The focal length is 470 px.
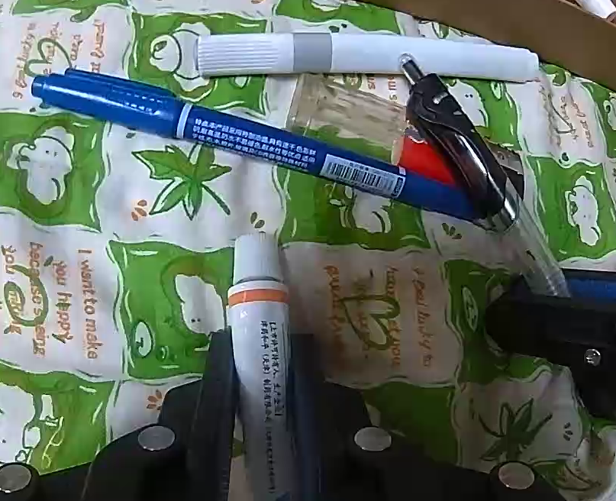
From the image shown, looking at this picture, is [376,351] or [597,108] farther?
[597,108]

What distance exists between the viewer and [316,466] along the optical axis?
7.8 cm

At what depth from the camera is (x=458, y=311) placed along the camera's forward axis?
130mm

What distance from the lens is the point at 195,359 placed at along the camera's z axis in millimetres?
112

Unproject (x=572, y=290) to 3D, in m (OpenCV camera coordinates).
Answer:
(0.082, 0.013, 0.128)

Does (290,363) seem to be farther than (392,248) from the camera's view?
No

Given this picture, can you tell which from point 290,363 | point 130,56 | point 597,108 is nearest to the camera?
point 290,363

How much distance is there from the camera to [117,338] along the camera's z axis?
0.107m

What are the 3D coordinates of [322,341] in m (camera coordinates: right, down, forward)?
(0.004, 0.023, 0.120)

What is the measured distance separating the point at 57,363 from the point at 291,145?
85 millimetres

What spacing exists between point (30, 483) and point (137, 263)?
64 mm

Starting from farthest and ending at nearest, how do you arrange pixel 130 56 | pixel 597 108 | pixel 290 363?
pixel 597 108 > pixel 130 56 > pixel 290 363

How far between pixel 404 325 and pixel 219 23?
0.359 feet

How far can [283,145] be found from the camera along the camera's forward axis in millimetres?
126

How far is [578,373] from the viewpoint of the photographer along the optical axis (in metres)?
0.110

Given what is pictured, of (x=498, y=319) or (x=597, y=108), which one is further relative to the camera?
(x=597, y=108)

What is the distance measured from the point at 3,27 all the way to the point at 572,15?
0.666 ft

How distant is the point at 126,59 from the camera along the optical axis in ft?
0.420

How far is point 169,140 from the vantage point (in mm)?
125

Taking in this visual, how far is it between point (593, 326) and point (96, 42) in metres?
0.167

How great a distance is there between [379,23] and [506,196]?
76 mm

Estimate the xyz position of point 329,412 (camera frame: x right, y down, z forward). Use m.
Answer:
(0.005, 0.033, 0.091)

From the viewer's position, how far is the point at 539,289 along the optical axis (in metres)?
0.130
